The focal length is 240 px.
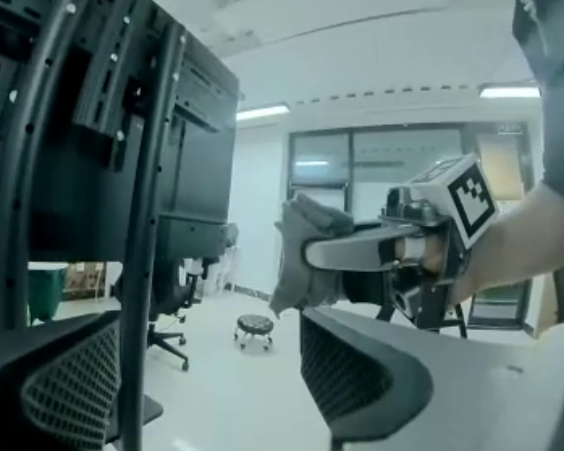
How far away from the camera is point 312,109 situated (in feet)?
11.560

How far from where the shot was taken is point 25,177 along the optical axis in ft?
0.580

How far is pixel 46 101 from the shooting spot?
0.594ft

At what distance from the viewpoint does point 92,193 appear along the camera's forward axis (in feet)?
1.130

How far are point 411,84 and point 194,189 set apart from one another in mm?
3343

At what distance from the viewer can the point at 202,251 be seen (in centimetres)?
66.7

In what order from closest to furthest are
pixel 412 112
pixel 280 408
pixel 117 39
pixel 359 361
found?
pixel 359 361 < pixel 117 39 < pixel 280 408 < pixel 412 112

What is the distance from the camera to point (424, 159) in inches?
134.93

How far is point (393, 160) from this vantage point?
354.7 cm

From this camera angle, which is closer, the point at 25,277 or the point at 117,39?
the point at 25,277

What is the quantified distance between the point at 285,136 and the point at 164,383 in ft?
11.970

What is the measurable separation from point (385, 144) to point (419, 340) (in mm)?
4018

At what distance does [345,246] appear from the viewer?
7.99 inches

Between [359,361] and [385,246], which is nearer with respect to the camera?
[359,361]

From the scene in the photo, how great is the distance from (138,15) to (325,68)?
280.7cm

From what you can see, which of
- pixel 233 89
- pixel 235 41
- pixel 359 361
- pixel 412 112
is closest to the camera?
pixel 359 361

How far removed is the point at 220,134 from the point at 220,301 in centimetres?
302.9

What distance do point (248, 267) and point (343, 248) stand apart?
147.60 inches

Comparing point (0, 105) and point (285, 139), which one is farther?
point (285, 139)

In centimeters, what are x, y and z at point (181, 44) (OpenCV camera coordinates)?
(-18.0, -36.1, 37.7)

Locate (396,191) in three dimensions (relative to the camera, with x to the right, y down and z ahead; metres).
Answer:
(0.117, -0.032, 0.247)

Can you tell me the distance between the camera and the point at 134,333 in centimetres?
34.9

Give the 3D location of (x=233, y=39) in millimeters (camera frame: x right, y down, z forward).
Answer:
(-394, -1881, 2035)
